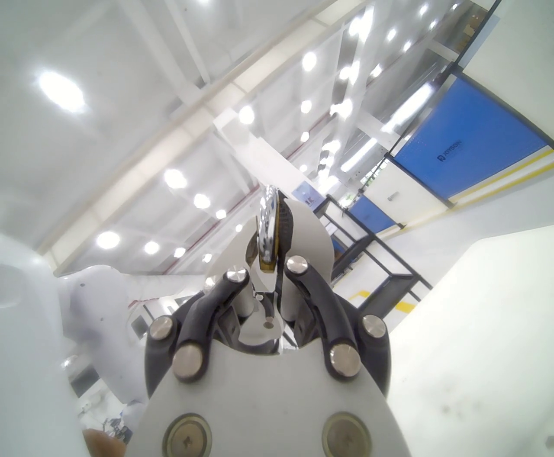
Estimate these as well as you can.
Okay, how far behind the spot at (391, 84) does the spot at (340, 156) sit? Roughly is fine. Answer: 1.1 m
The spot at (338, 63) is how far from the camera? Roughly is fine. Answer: 3.7 m
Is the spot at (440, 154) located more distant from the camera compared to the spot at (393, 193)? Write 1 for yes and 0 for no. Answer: 0
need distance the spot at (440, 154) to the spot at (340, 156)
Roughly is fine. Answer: 3.5 m
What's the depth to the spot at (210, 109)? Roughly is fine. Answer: 2.6 m
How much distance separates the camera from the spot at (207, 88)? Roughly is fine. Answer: 2.6 m
